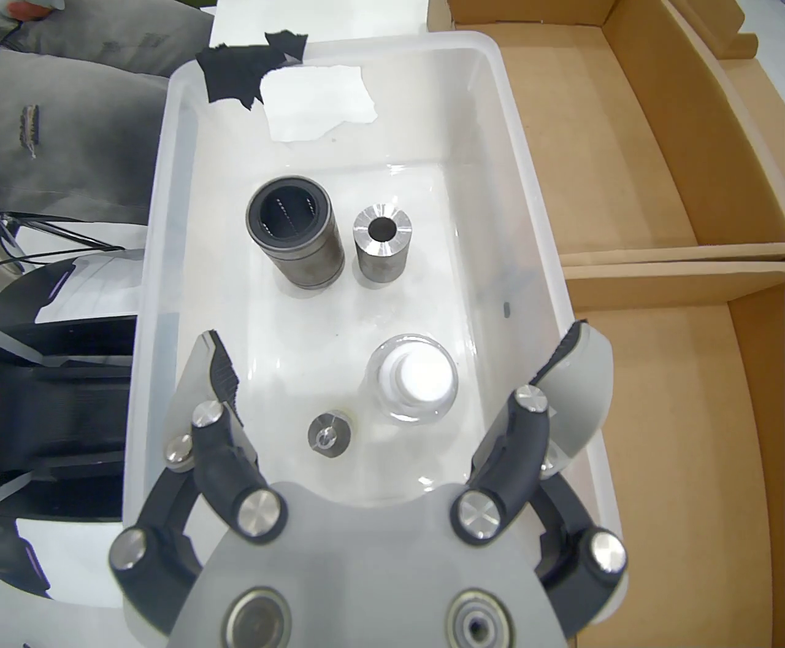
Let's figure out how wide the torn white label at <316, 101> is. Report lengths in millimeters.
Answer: roughly 46mm
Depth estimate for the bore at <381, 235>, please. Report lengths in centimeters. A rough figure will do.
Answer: roughly 20cm
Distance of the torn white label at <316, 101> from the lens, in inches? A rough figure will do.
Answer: roughly 8in
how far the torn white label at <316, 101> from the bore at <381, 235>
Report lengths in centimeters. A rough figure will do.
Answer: roughly 10cm
